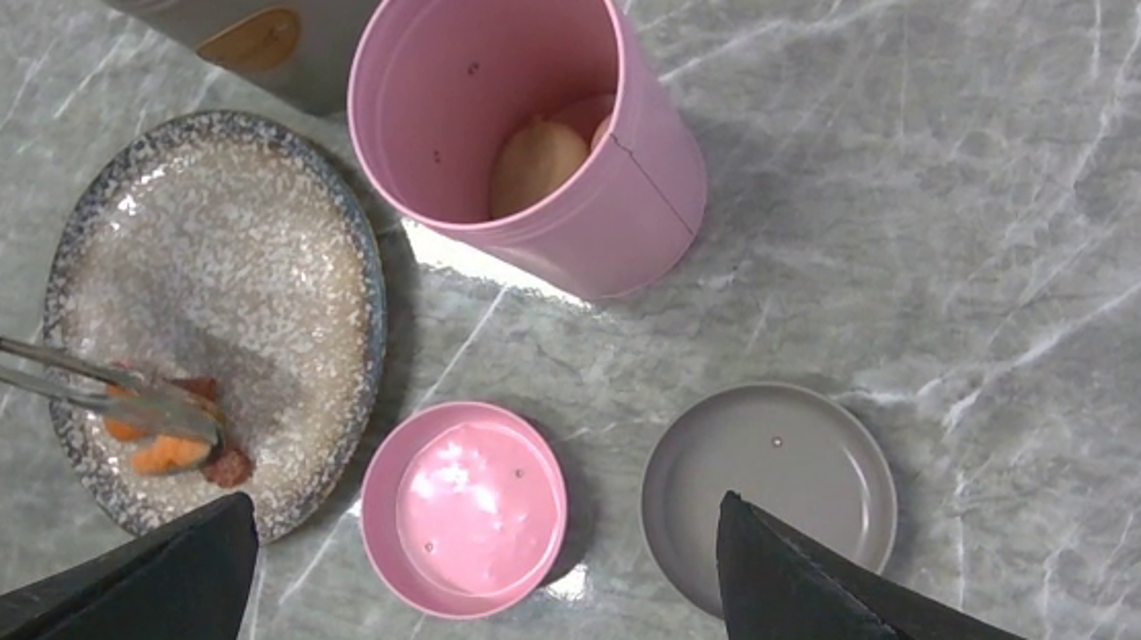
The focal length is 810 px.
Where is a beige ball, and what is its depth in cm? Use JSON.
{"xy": [538, 161], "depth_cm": 38.8}
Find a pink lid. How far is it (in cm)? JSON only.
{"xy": [464, 491], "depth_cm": 44.0}
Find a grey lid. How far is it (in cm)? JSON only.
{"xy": [774, 444], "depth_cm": 38.1}
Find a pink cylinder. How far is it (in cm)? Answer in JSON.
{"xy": [501, 33], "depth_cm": 33.7}
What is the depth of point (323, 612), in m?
0.486
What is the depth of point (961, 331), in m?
0.357
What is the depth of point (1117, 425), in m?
0.335
